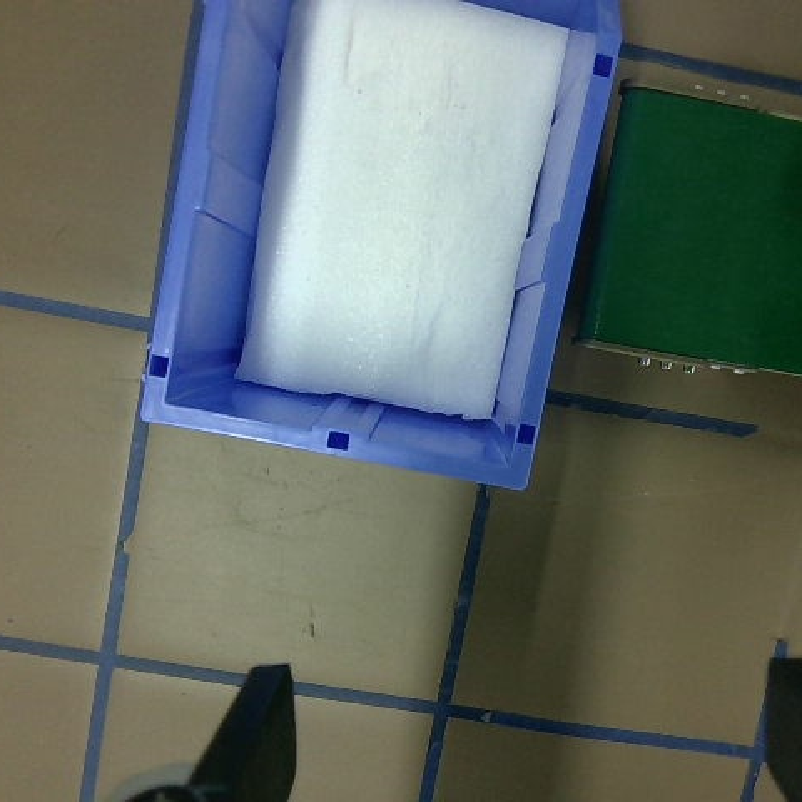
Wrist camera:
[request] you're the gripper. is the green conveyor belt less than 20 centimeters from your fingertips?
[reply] No
